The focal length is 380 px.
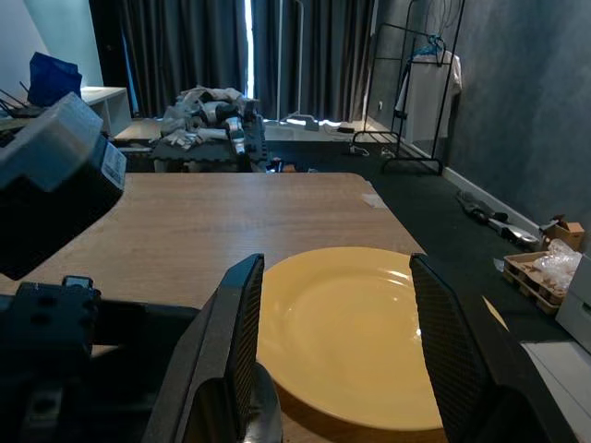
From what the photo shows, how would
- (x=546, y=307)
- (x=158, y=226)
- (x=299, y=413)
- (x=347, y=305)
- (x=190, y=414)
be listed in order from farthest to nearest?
(x=546, y=307) → (x=158, y=226) → (x=347, y=305) → (x=299, y=413) → (x=190, y=414)

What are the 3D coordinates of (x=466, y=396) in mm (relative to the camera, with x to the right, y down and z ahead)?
(33, 35, 72)

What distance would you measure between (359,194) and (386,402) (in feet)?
1.29

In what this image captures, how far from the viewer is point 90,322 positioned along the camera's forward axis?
0.15 metres

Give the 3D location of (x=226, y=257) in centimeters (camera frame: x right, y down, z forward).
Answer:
(-7.4, 4.4, 40.5)

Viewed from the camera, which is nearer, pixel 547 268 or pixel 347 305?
pixel 347 305

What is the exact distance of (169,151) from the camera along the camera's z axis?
154.3 cm

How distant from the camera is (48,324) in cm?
13.8

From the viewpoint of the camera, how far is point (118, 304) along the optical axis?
18.1cm

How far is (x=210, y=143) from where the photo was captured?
5.440 ft

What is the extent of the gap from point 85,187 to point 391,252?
314 millimetres

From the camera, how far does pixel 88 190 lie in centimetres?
11.9

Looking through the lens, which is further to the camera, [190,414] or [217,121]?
[217,121]

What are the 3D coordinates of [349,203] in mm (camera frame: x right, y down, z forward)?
(78, -20, 551)

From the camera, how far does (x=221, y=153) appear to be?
62.01 inches

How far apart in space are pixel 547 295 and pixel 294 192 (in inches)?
49.25

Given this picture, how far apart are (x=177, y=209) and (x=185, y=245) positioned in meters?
0.11

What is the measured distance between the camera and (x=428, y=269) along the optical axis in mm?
95

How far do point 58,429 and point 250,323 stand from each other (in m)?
0.10

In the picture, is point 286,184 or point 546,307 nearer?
point 286,184

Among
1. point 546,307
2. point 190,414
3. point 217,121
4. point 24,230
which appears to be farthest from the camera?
point 217,121

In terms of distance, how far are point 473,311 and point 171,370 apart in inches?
2.41

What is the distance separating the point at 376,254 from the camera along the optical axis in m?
0.38
